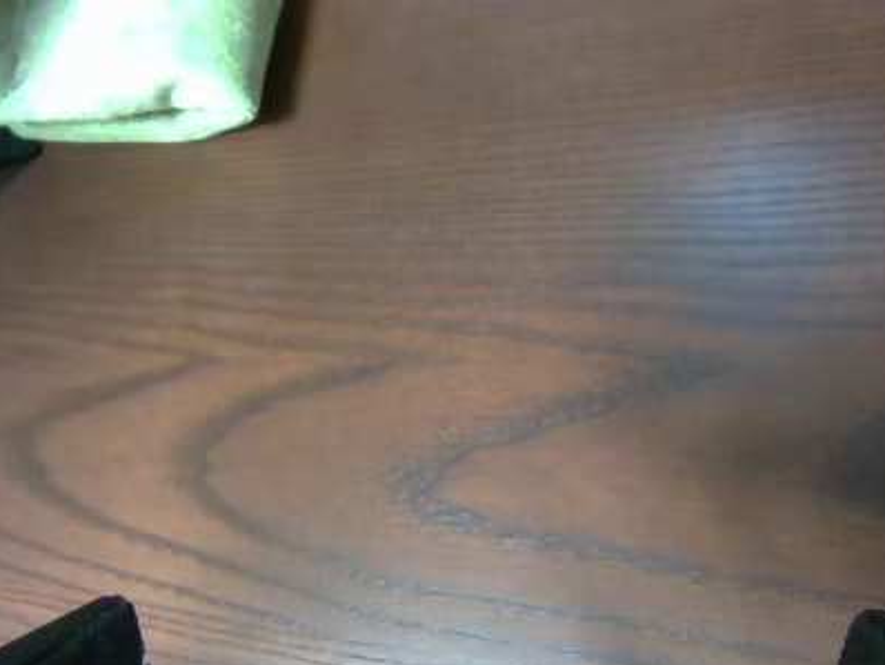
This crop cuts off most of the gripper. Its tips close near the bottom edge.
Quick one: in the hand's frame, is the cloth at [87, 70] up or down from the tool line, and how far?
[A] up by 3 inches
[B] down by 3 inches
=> A
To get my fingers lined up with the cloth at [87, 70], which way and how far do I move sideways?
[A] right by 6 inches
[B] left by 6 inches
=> B
